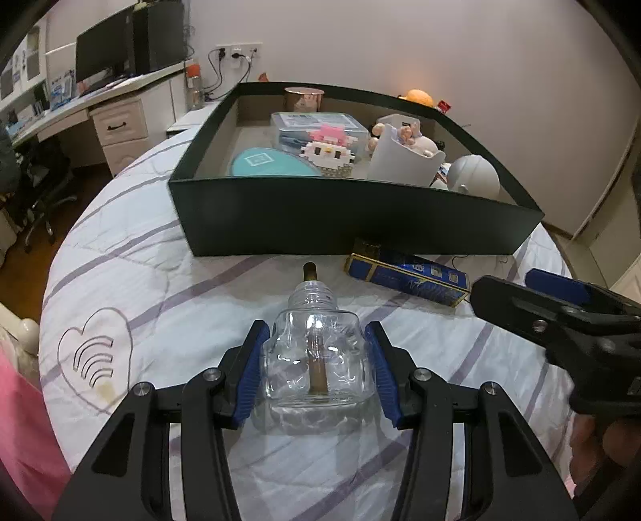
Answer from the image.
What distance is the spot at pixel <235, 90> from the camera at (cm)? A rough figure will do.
22 cm, roughly.
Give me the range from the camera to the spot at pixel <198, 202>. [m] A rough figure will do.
Estimated at 0.11 m.
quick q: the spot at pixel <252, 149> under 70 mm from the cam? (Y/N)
N
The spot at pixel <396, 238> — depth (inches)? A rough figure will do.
Its depth is about 6 in.
